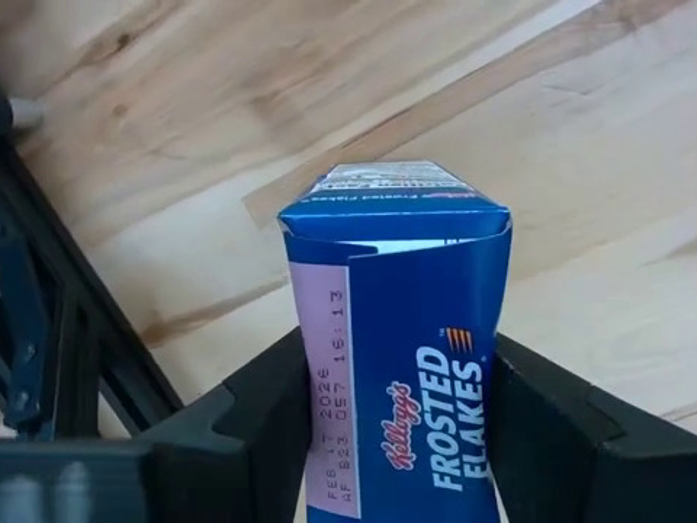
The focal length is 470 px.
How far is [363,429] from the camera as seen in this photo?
90 mm

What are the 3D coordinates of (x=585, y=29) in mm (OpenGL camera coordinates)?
(91, 89, -179)

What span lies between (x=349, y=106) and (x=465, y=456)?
0.493ft

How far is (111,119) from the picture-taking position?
21.0 centimetres

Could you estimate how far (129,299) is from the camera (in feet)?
0.775

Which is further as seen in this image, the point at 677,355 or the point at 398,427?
the point at 677,355

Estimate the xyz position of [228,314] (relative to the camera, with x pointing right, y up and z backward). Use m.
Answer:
(-0.059, -0.026, -0.232)

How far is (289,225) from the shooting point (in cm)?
8.3

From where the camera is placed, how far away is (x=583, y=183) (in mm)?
196

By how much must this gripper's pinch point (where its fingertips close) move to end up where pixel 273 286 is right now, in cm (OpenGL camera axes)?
(-4.7, 0.8, -11.6)

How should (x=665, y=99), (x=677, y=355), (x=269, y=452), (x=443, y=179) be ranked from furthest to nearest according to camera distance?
1. (x=677, y=355)
2. (x=665, y=99)
3. (x=443, y=179)
4. (x=269, y=452)

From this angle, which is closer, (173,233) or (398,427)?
(398,427)

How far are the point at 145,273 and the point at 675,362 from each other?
0.837ft

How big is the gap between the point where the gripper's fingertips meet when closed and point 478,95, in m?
0.126

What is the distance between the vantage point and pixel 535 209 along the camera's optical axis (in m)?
0.201

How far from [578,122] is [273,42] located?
0.128 m

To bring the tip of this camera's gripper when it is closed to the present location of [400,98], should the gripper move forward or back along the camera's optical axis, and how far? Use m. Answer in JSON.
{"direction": "forward", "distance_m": 0.085}

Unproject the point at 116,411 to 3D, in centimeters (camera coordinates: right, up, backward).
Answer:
(-11.7, -7.6, -23.6)

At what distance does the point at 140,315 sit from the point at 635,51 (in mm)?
249

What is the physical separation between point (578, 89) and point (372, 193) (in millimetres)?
137

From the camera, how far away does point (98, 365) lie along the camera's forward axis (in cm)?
21.4

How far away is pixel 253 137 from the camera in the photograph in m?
0.205

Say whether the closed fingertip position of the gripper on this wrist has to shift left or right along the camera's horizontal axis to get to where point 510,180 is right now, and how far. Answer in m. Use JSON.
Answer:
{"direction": "right", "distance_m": 0.057}

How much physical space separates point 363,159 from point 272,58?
0.183 feet

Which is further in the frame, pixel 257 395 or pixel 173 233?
pixel 173 233

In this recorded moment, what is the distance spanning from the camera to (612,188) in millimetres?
195

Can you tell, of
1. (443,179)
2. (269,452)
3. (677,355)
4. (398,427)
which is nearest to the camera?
(269,452)
